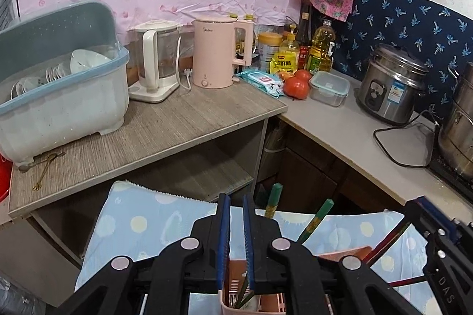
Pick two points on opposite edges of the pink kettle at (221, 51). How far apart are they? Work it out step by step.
Real size ≈ 18.7 cm
Edges: (193, 51), (251, 52)
Size in the image = √((251 − 193)² + (52 − 51)²) = 58 px
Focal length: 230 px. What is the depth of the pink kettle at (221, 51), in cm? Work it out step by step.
Distance from the camera = focal length × real size ÷ size in the image = 230 × 18.7 ÷ 58 = 74.2 cm
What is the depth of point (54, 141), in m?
0.41
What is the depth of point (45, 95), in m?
0.33
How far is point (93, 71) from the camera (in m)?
0.38
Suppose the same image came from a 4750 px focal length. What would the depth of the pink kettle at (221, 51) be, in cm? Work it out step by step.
Distance from the camera = focal length × real size ÷ size in the image = 4750 × 18.7 ÷ 58 = 1531.5 cm
